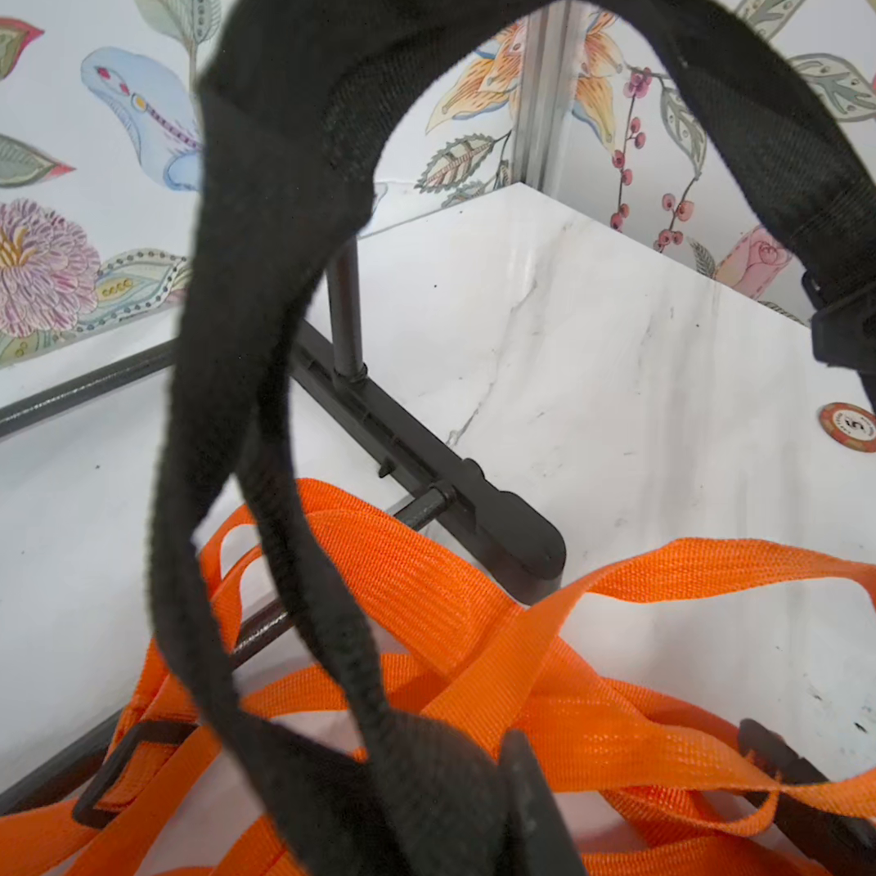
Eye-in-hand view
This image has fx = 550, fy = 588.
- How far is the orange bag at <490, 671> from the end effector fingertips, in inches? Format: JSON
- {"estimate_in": 3.6}
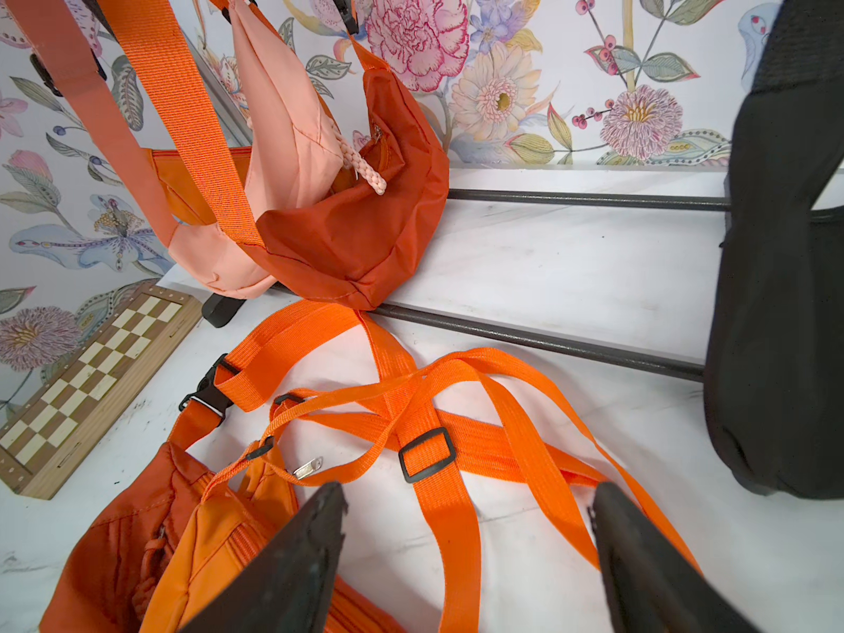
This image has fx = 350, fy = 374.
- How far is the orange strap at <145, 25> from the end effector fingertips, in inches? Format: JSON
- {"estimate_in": 12.1}
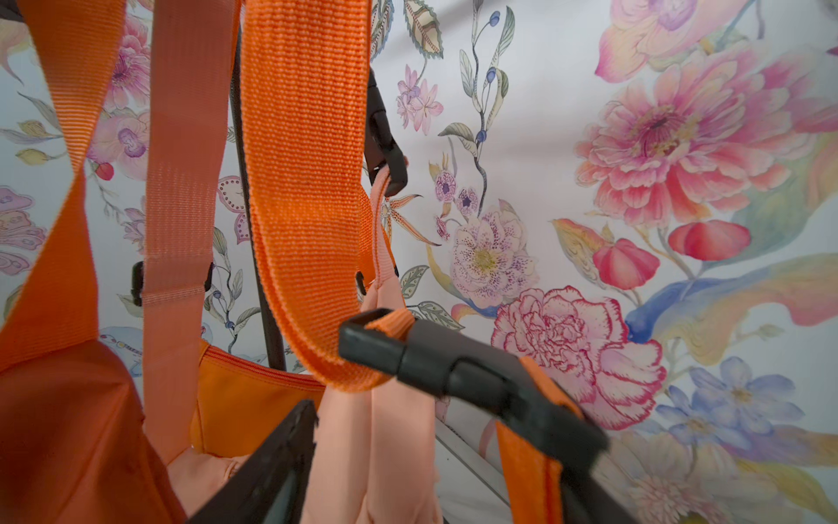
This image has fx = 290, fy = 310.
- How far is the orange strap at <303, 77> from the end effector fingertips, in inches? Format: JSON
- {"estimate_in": 3.8}
